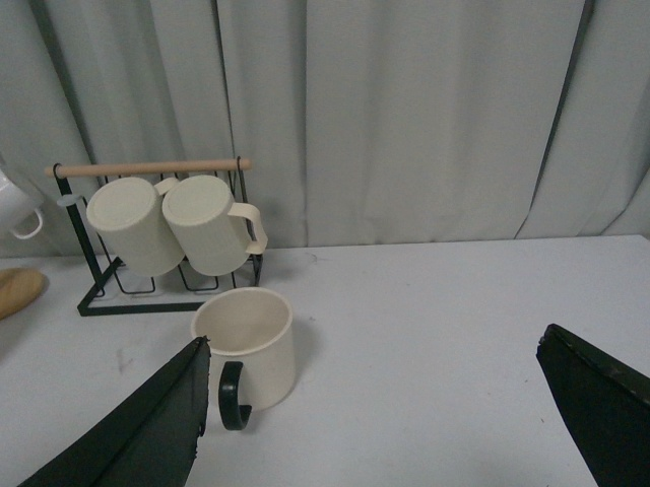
gripper to the cup at <245, 322>: go left or go right? Tell me briefly.
Answer: Confirmed: left.
How far ahead, along the approach direction, is the cup at <245, 322> from the gripper fingers? Tell me briefly.
Answer: About 266 millimeters, forward only.
